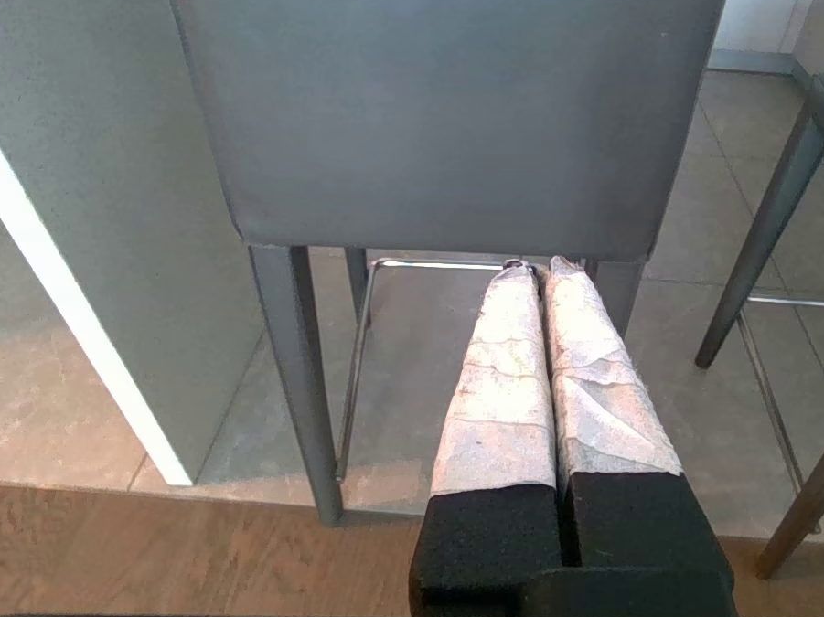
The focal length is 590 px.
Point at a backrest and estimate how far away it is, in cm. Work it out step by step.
Position in the image: (448, 114)
Opposite edges: (207, 120), (690, 120)
Size in the image = 690 - 207 = 483 px
Physical size: about 35.0 cm
Distance = focal length * physical size / size in the image = 590 * 35.0 / 483 = 42.8 cm
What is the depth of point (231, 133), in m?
0.43
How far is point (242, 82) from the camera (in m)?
0.41
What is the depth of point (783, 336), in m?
1.19
